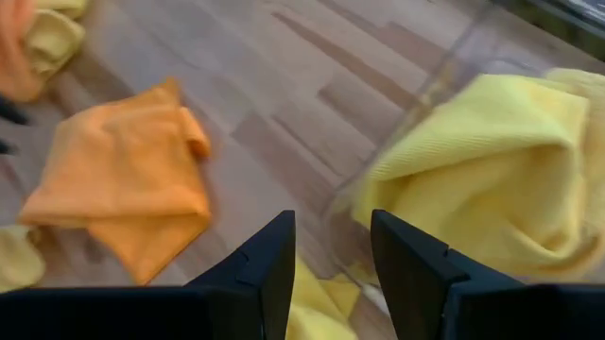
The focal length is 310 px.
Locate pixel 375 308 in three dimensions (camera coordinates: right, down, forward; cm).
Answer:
(5.9, 11.9, 26.6)

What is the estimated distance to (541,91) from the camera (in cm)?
19.9

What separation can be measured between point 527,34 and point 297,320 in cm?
33.1

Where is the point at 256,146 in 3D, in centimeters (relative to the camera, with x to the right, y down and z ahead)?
(-5.4, -2.5, 32.4)

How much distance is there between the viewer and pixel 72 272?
0.336 metres

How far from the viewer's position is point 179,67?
0.369m

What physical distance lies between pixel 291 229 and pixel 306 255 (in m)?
0.208

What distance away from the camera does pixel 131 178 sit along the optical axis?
1.044 feet

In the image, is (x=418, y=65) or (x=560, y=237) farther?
(x=418, y=65)

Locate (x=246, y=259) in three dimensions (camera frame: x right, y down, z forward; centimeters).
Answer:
(-1.4, 2.0, 6.9)

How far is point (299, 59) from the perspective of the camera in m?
0.337

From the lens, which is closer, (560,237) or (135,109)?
(560,237)

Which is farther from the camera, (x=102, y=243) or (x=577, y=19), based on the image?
(x=102, y=243)

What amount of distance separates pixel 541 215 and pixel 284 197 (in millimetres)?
204

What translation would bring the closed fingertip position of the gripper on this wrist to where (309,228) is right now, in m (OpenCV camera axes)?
(-0.009, 0.036, 0.184)

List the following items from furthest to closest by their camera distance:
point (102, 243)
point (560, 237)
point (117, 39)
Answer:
point (117, 39)
point (102, 243)
point (560, 237)

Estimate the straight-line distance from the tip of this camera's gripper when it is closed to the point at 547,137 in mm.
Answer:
126

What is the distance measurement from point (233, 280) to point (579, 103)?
0.246 m

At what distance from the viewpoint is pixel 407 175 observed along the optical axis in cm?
20.8

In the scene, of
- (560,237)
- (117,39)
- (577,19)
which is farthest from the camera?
(117,39)

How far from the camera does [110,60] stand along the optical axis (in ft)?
1.293

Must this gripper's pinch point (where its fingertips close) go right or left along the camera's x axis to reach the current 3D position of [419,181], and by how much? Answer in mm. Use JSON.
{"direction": "right", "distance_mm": 63}

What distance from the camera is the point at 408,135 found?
0.210 meters

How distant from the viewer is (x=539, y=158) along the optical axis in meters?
0.168

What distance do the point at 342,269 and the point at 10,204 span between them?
0.412m

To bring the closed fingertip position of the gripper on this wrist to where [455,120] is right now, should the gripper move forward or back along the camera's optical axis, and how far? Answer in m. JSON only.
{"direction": "forward", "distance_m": 0.084}

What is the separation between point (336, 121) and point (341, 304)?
0.172 m
